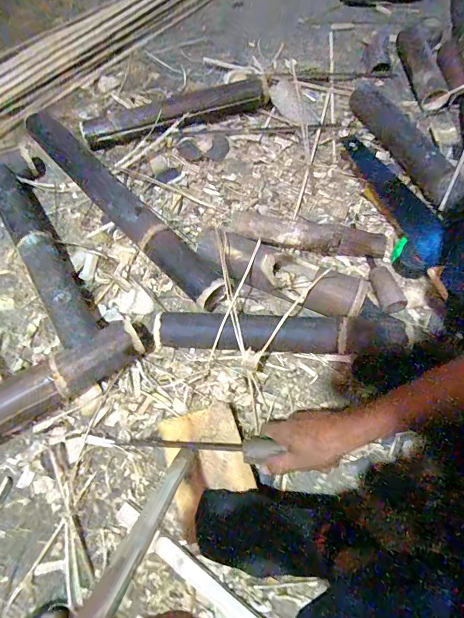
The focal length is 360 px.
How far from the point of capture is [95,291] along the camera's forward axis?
664 millimetres

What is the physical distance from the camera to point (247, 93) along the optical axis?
0.807 m

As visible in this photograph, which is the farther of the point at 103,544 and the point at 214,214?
the point at 214,214

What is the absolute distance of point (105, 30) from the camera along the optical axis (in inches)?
35.73

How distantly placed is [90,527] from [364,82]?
40.99 inches

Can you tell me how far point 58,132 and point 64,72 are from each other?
0.210 metres

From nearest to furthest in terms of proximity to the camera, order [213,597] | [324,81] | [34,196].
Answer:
[213,597], [34,196], [324,81]

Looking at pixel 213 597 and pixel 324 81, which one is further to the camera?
pixel 324 81

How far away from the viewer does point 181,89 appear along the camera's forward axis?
86.4 cm

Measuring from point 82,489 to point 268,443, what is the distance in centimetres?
29.4

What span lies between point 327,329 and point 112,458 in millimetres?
404

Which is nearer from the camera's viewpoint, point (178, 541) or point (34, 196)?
point (178, 541)

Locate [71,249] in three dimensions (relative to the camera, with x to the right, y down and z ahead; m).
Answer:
(-0.304, -0.113, 0.685)

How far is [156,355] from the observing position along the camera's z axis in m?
0.622

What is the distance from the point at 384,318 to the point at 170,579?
0.506m

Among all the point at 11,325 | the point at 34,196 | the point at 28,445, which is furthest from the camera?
the point at 34,196

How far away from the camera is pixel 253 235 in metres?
0.669

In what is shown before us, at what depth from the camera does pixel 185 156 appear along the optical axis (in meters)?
0.777

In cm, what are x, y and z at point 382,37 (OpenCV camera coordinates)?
(37.3, -67.4, 89.6)

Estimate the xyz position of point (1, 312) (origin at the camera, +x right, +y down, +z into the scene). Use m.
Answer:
(-0.414, 0.006, 0.649)

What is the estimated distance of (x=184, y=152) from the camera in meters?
0.776

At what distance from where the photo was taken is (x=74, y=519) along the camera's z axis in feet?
1.742

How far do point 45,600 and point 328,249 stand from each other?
2.248 ft
